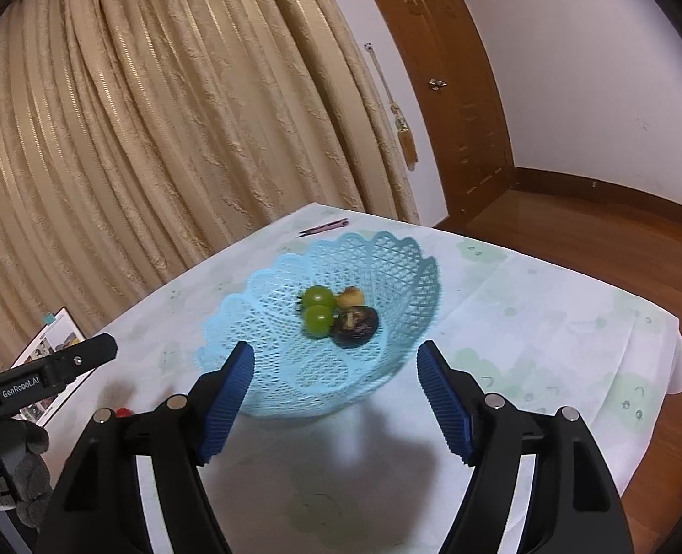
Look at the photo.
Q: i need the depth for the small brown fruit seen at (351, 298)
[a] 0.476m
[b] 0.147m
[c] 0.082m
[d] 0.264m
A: [d] 0.264m
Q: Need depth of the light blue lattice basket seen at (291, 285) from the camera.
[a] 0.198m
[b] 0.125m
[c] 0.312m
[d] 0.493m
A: [c] 0.312m
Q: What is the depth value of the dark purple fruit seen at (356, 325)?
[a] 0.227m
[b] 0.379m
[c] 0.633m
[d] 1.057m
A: [a] 0.227m
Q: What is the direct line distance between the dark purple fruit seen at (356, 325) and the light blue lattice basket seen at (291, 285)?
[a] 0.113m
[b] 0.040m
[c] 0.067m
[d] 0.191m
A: [a] 0.113m
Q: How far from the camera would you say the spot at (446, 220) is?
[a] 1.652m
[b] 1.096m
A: [a] 1.652m
